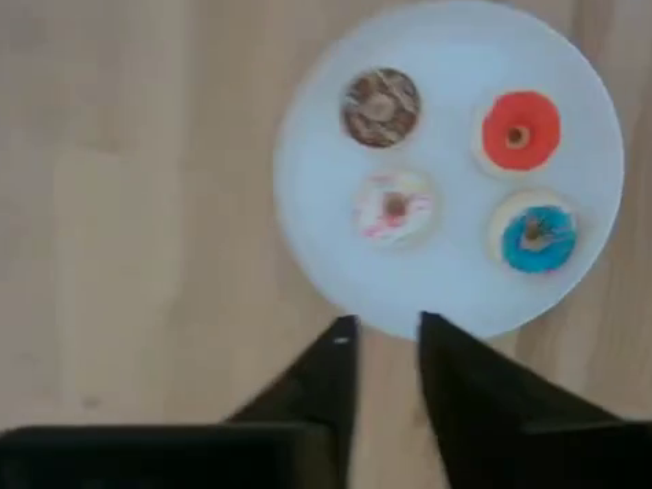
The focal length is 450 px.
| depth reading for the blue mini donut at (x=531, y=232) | 0.256 metres. |
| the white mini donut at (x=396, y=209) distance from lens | 0.271 metres. |
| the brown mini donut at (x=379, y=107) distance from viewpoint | 0.259 metres. |
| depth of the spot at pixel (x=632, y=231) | 0.255 metres. |
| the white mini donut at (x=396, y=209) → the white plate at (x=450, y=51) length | 0.094 metres. |
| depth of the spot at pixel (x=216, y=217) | 0.304 metres. |
